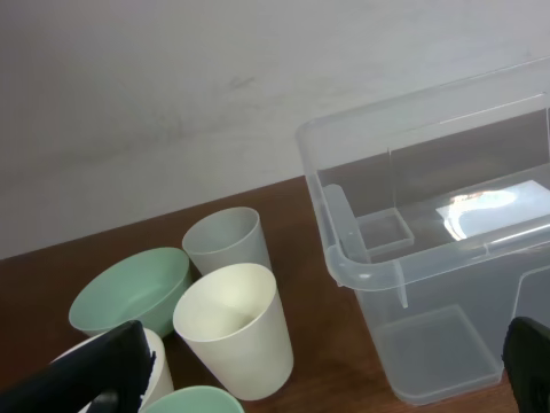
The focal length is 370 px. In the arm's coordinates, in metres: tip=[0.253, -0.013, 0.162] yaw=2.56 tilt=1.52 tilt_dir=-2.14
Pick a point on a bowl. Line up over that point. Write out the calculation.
Bowl: pixel (135, 291)
Where the gripper would land: below the image
Error right in the image ≈ -0.274 m
Error up in the image ≈ 0.266 m
Image right, in the arm's axes = (cos(yaw), sin(yaw)) = (cos(2.56), sin(2.56)) = (-0.836, 0.549)
Image up, in the arm's axes = (-sin(yaw), cos(yaw)) = (-0.549, -0.836)
Move = error right × image right + error up × image up = -0.274 × (-0.836, 0.549) + 0.266 × (-0.549, -0.836) = (0.083, -0.373) m
Target = tip + move = (0.253, -0.013) + (0.083, -0.373) = (0.336, -0.386) m
Length of the move = √(0.083² + (-0.373)²) = 0.382 m
Lined up to begin with (within 0.02 m)? 0.382 ≥ 0.02, so no
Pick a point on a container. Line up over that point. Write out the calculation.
Container: pixel (502, 184)
Where the gripper would land: below the image
Error right in the image ≈ 0.178 m
Error up in the image ≈ 0.346 m
Image right, in the arm's axes = (cos(yaw), sin(yaw)) = (cos(2.56), sin(2.56)) = (-0.836, 0.549)
Image up, in the arm's axes = (-sin(yaw), cos(yaw)) = (-0.549, -0.836)
Move = error right × image right + error up × image up = 0.178 × (-0.836, 0.549) + 0.346 × (-0.549, -0.836) = (-0.339, -0.192) m
Target = tip + move = (0.253, -0.013) + (-0.339, -0.192) = (-0.086, -0.205) m
Length of the move = √((-0.339)² + (-0.192)²) = 0.390 m
Lined up to begin with (within 0.02 m)? 0.390 ≥ 0.02, so no
